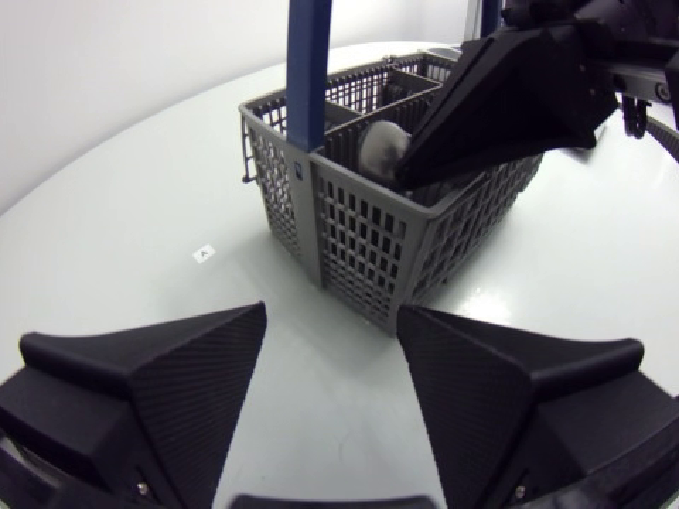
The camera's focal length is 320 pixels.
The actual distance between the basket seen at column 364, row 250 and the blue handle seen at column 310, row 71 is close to 96 mm.
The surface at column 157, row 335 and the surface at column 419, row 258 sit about 115 mm from each other.
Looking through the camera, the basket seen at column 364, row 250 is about 174 mm away.
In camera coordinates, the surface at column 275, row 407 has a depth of 181 mm.
